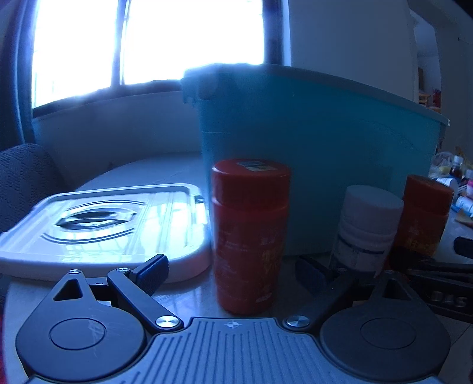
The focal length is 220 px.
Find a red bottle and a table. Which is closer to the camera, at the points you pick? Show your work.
Red bottle: pixel (250, 236), depth ≈ 12.8 cm
Table: pixel (189, 292), depth ≈ 17.8 cm
Comparison: 12.8 < 17.8
Answer: red bottle
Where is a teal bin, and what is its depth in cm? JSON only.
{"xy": [325, 147], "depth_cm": 16.4}
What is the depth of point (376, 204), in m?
0.129
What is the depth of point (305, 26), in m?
0.679
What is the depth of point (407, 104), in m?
0.142
